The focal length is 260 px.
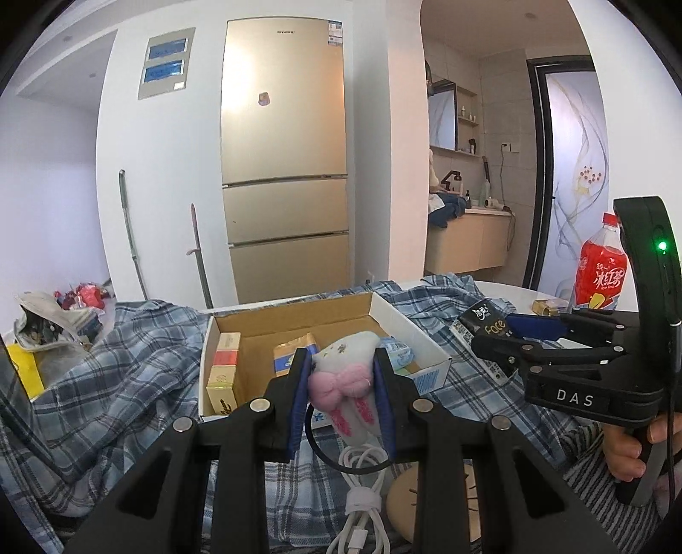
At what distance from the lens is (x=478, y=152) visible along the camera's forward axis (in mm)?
1745

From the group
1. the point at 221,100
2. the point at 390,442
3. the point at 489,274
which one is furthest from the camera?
the point at 489,274

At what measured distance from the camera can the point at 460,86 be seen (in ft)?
4.814

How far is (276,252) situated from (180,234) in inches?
29.29

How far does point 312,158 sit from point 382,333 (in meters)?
0.856

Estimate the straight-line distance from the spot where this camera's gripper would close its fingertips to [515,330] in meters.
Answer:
0.151

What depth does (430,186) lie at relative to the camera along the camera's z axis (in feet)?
4.196

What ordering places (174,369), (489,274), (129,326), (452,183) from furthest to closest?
(489,274), (452,183), (129,326), (174,369)

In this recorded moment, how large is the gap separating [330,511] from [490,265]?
1.860 meters

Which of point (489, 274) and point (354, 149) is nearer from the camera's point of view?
point (354, 149)

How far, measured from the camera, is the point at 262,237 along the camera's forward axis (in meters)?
1.012

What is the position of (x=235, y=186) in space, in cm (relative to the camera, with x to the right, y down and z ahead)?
(-40.9, -39.2, 90.4)

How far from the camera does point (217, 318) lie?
32.0 centimetres

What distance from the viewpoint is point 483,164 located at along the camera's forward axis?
1783mm

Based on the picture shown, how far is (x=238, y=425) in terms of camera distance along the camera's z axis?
0.064 metres

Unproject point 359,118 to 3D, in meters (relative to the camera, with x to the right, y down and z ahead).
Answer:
(0.112, -1.019, 1.342)

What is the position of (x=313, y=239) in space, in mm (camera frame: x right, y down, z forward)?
(-115, -203, 1085)

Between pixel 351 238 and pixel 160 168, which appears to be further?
pixel 351 238

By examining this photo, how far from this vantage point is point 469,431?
0.203ft

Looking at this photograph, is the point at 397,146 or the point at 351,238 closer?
the point at 397,146

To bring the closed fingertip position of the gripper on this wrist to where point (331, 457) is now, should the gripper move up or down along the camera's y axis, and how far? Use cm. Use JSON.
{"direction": "down", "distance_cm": 10.4}

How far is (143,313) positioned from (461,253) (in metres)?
1.583

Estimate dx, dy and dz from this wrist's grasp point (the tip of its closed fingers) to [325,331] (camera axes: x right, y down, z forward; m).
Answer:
(-0.021, 0.026, 0.232)

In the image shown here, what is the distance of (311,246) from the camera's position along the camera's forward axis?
1.092m

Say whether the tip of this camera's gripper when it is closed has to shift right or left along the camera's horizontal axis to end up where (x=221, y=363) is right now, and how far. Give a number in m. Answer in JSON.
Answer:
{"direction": "left", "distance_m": 0.105}

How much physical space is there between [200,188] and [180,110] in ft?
1.721

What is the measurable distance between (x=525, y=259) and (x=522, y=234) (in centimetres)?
19.5
